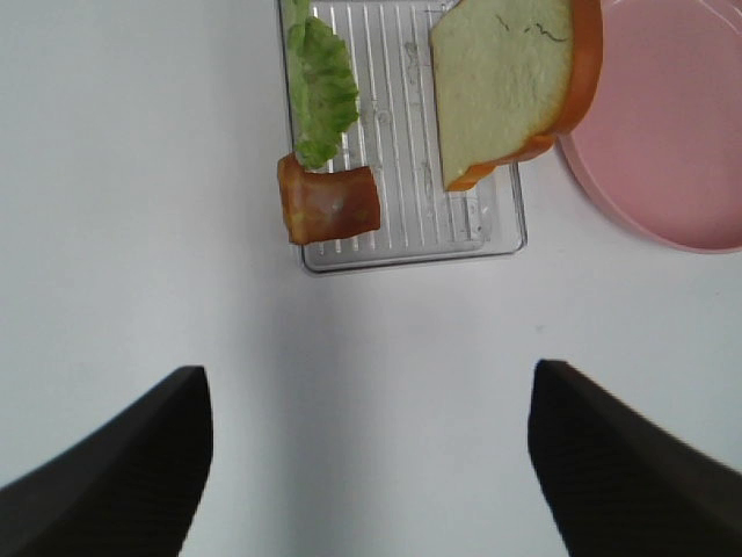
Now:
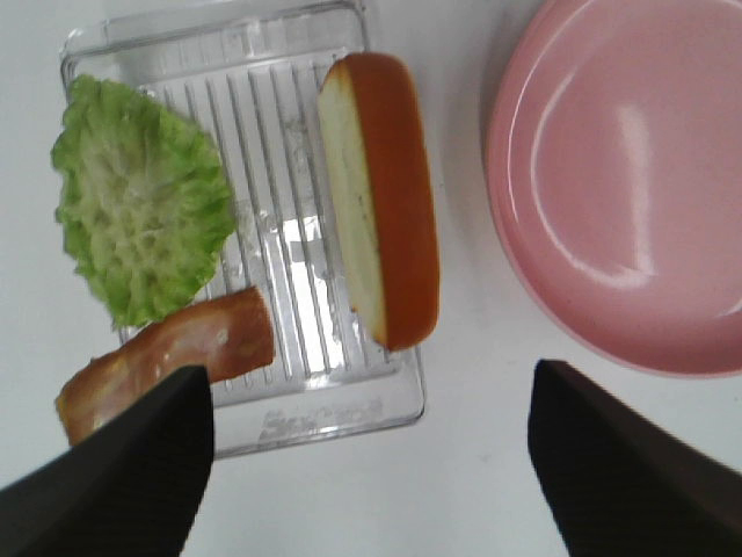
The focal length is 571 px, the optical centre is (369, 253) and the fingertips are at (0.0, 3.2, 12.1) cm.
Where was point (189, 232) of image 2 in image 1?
[324, 113]
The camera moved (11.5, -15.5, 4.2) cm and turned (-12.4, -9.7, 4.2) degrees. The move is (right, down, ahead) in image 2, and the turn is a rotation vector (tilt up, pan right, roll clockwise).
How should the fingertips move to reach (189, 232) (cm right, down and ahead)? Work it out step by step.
In image 1: (324, 113)
Lens distortion: small
Without the rotation = (324, 113) rotated by (12.4, 9.7, -4.2) degrees = (406, -27)
Parallax in y = -27 - 232 = -259 px
Pixels from centre = -27 - 253 = -280 px
Depth = (focal length × move down - pixels from centre × move ahead) / parallax = (571 × (-15.5) - (-280) × 4.2) / (-259) = (-8850.5 - (-1176)) / (-259) = -7674.5 / (-259) = 29.6 cm
Right of the camera = (x - centre x) × depth / focal length = (189 - 369) × 29.6 / 571 = -9.3 cm
Down from the camera = (y - centre y) × depth / focal length = (232 - 253) × 29.6 / 571 = -1.1 cm
From the fingertips = (right, down, depth) - fingertips = (-9.3, -1.1, 29.6) - (0.0, 3.2, 12.1) = (-9.3, -4.3, 17.5) cm
Between the fingers? no
